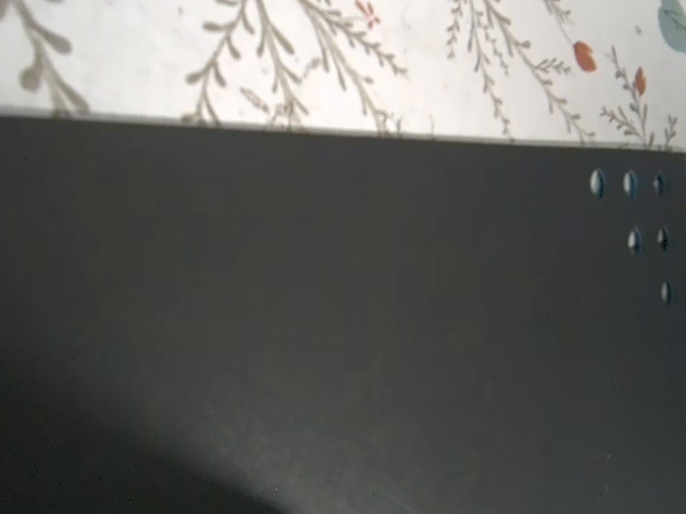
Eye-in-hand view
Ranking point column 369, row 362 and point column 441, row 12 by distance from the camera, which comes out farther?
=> point column 441, row 12
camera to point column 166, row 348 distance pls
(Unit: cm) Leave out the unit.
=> 9
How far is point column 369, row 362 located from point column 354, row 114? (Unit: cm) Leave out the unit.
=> 5
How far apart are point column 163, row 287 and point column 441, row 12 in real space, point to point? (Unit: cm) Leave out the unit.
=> 8
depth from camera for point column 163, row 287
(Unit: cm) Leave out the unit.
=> 9
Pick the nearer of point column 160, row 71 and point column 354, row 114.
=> point column 160, row 71
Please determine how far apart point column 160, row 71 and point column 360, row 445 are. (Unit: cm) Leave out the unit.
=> 7
